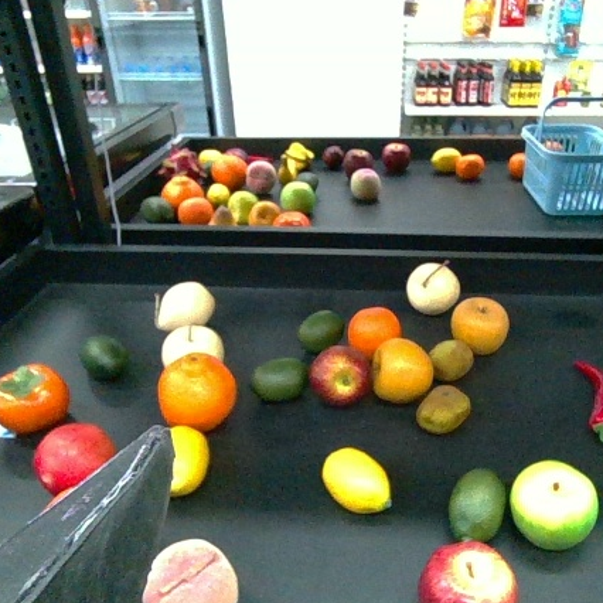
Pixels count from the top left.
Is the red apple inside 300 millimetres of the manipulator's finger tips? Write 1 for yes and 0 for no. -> 0
